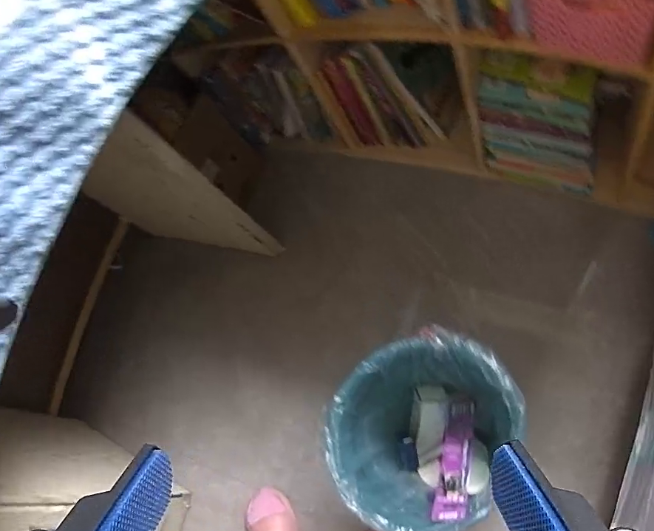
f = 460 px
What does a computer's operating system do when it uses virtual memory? It uses part of the storage drive to extend the computer's RAM.
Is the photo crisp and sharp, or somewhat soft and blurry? Somewhat soft and blurry
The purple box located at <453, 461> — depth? Close to 54.4cm.
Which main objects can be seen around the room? Bookshelf, books, lined bin, cardboard box, pink shoe tip, blue gripper pads
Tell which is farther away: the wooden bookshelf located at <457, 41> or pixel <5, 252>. It would be the wooden bookshelf located at <457, 41>.
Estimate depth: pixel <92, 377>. Estimated at 106.9cm.
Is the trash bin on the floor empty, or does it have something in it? It has something in it
